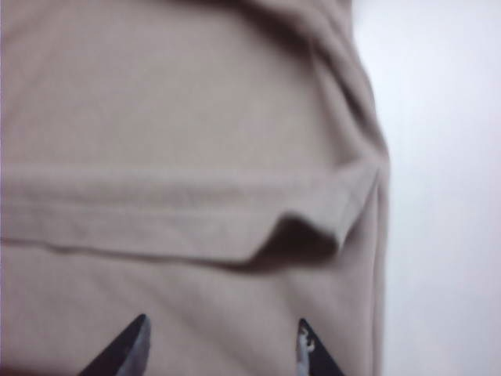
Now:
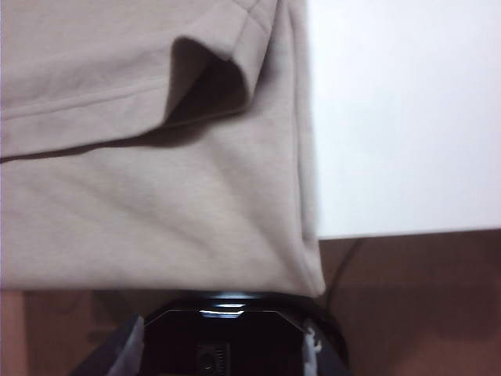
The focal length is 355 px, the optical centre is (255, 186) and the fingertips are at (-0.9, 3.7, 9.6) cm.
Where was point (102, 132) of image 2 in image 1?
[181, 249]
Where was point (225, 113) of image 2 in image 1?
[305, 259]
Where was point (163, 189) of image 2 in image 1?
[231, 316]
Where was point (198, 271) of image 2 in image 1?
out of view
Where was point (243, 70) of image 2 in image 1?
[339, 243]
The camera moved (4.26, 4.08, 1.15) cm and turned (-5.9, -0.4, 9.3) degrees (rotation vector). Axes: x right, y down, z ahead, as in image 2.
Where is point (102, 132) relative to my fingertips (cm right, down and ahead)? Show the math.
In image 1: (181, 249)
Lens distortion: small
Corrected for the turn = (181, 249) rotated by (5.9, 0.4, -9.3) degrees = (193, 223)
Disparity in x = 193 - 102 = 91 px
Pixels from centre = 193 - 255 = -62 px
Depth = (focal length * move right - pixels from centre * move ahead) / disparity = (355 * 4.26 - (-62) * 1.15) / 91 = (1512.3 - (-71.3)) / 91 = 1583.6 / 91 = 17.4 cm
Right of the camera = (x - centre x) * depth / focal length = (102 - 255) * 17.4 / 355 = -7.5 cm
Down from the camera = (y - centre y) * depth / focal length = (132 - 186) * 17.4 / 355 = -2.6 cm
Offset = (right, down, depth) - fingertips = (-7.5, -2.6, 17.4) - (-0.9, 3.7, 9.6) = (-6.6, -6.3, 7.8) cm
Would closing now pinch that exact spot? no
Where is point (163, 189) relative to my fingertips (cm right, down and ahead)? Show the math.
In image 1: (231, 316)
Lens distortion: small
Corrected for the turn = (231, 316) rotated by (5.9, 0.4, -9.3) degrees = (252, 278)
Disparity in x = 252 - 163 = 89 px
Pixels from centre = 252 - 255 = -3 px
Depth = (focal length * move right - pixels from centre * move ahead) / disparity = (355 * 4.26 - (-3) * 1.15) / 89 = (1512.3 - (-3.45)) / 89 = 1515.75 / 89 = 17.0 cm
Right of the camera = (x - centre x) * depth / focal length = (163 - 255) * 17.0 / 355 = -4.4 cm
Down from the camera = (y - centre y) * depth / focal length = (189 - 186) * 17.0 / 355 = 0.1 cm
Offset = (right, down, depth) - fingertips = (-4.4, 0.1, 17.0) - (-0.9, 3.7, 9.6) = (-3.5, -3.6, 7.4) cm
Would closing now pinch that exact spot? no
